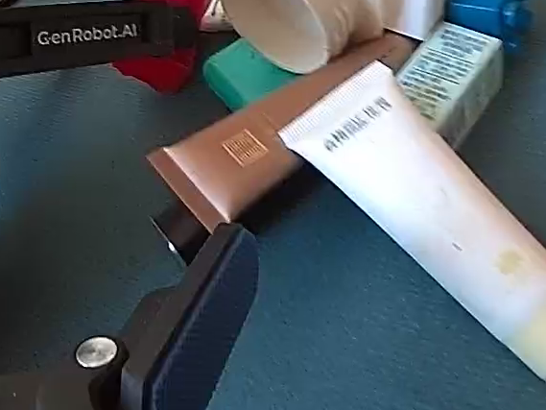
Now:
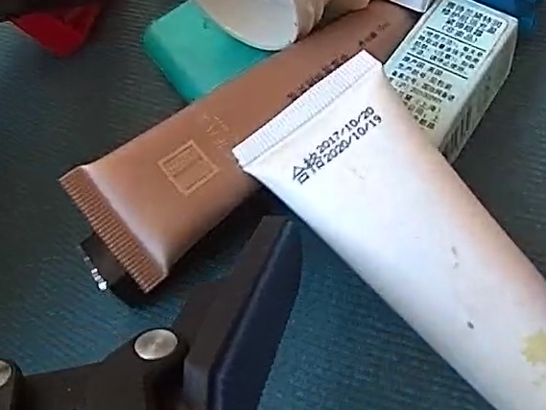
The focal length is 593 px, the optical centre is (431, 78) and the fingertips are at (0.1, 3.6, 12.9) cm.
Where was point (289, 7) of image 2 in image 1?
[320, 37]
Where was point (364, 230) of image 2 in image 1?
[377, 185]
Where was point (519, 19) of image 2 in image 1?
[503, 41]
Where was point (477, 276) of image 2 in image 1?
[459, 206]
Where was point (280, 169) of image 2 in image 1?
[314, 142]
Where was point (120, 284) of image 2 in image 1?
[189, 243]
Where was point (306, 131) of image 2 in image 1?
[333, 115]
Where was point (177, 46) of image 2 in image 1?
[230, 73]
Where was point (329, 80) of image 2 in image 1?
[350, 82]
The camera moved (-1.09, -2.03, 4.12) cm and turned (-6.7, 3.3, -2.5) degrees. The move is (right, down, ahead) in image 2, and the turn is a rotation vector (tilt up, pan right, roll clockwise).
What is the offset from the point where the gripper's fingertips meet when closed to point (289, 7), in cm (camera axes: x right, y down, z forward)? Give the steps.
In image 1: (320, 37)
Lens distortion: small
With the camera's turn undone = (320, 37) rotated by (6.7, -3.3, 2.5) degrees = (286, -40)
Parallax in y = -40 - 7 = -47 px
Pixels from centre = -40 - 78 = -118 px
Depth = (focal length * move down - pixels from centre * move ahead) / parallax = (593 * (-2.03) - (-118) * 4.12) / (-47) = (-1203.79 - (-486.16)) / (-47) = -717.63 / (-47) = 15.3 cm
Right of the camera = (x - centre x) * depth / focal length = (289 - 431) * 15.3 / 593 = -3.7 cm
Down from the camera = (y - centre y) * depth / focal length = (7 - 78) * 15.3 / 593 = -1.8 cm
Offset = (right, down, depth) - fingertips = (-3.7, -1.8, 15.3) - (0.1, 3.6, 12.9) = (-3.8, -5.4, 2.4) cm
Between the fingers? no
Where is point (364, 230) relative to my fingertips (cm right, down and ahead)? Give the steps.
In image 1: (377, 185)
Lens distortion: small
With the camera's turn undone = (377, 185) rotated by (6.7, -3.3, 2.5) degrees = (340, 112)
Parallax in y = 112 - 230 = -118 px
Pixels from centre = 112 - 78 = 34 px
Depth = (focal length * move down - pixels from centre * move ahead) / parallax = (593 * (-2.03) - 34 * 4.12) / (-118) = (-1203.79 - 140.08) / (-118) = -1343.87 / (-118) = 11.4 cm
Right of the camera = (x - centre x) * depth / focal length = (364 - 431) * 11.4 / 593 = -1.3 cm
Down from the camera = (y - centre y) * depth / focal length = (230 - 78) * 11.4 / 593 = 2.9 cm
Offset = (right, down, depth) - fingertips = (-1.3, 2.9, 11.4) - (0.1, 3.6, 12.9) = (-1.4, -0.7, -1.5) cm
Between the fingers? maybe
